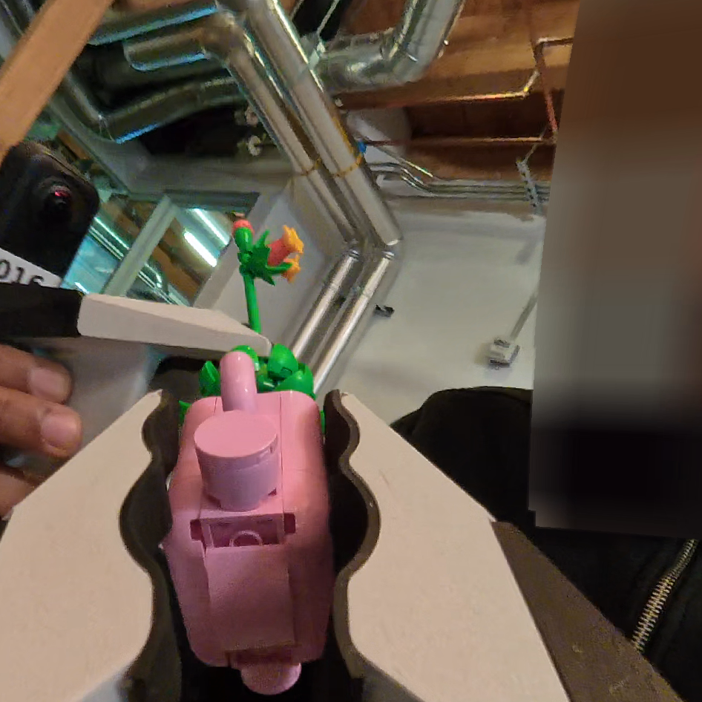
When you look at this photo, can you tell me which of the two, the thin green stem near (251, 295) or the pink lego pot near (243, 557), is positioned farther away from the camera that took it? Answer: the thin green stem
When you look at this photo, can you tell me which of the two, pixel (457, 130) or pixel (292, 480), is positioned farther away from the camera that took it? Answer: pixel (457, 130)
When you look at this photo, can you tell me which of the two, pixel (146, 114) or pixel (561, 565), is positioned farther away from the camera that took it? Answer: pixel (146, 114)
When you look at this photo, can you tell me which of the two, pixel (108, 475) or pixel (336, 683), is positioned farther away from the camera that took it? Answer: pixel (336, 683)
Does pixel (26, 625) fall at a range of less than 100 millimeters from the camera? Reply YES or NO. Answer: YES
In three-dimensional space, how far apart are the pink lego pot near (243, 557) and the thin green stem near (251, 295)? Answer: approx. 112 millimeters
